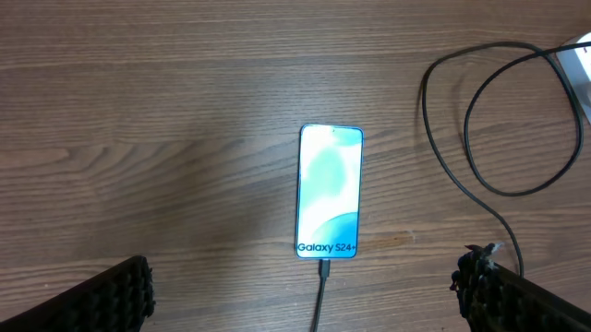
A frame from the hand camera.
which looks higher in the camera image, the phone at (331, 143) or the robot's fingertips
the phone at (331, 143)
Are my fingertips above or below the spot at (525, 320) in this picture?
above
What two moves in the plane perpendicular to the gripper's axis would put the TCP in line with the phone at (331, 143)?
right 4.1 cm, down 5.9 cm
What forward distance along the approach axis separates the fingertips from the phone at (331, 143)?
25.8 cm
